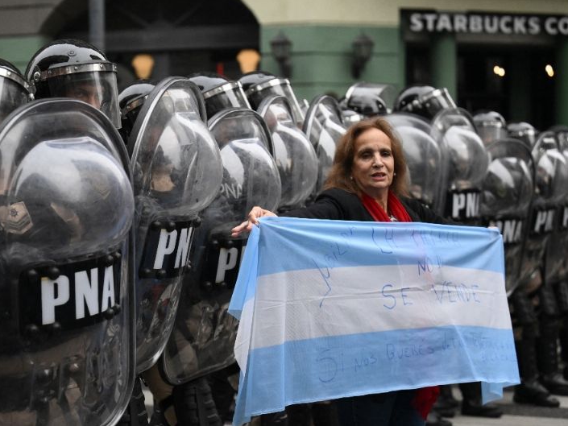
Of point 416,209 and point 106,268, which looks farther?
point 416,209

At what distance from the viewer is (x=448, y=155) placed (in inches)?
264

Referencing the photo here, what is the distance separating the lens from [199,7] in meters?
18.3

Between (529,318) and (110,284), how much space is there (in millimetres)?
4442

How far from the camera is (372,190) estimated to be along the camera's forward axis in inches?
166

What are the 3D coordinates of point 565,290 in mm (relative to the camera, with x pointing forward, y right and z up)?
(8153, 1807, -496)

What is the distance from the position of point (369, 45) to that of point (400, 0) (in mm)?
954

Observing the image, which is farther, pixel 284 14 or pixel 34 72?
pixel 284 14

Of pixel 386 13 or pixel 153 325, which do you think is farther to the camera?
pixel 386 13

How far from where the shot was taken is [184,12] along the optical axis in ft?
60.5

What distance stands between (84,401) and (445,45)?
1513 cm

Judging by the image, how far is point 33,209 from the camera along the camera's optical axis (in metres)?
3.25

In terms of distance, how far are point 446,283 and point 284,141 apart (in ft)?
4.41

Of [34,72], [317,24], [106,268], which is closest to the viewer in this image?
[106,268]

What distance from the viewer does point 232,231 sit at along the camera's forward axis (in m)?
4.34

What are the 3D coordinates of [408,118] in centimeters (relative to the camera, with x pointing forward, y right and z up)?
(663, 65, 49)

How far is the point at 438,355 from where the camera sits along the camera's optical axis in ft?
13.7

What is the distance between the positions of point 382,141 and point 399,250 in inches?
14.5

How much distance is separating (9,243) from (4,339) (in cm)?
25

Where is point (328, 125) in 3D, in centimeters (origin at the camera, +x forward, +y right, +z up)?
(618, 22, 43)

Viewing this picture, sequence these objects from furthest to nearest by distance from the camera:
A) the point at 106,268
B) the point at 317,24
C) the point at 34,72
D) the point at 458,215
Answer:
the point at 317,24 > the point at 458,215 > the point at 34,72 > the point at 106,268

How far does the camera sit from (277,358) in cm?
387

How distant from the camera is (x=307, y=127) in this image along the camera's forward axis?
6.00m
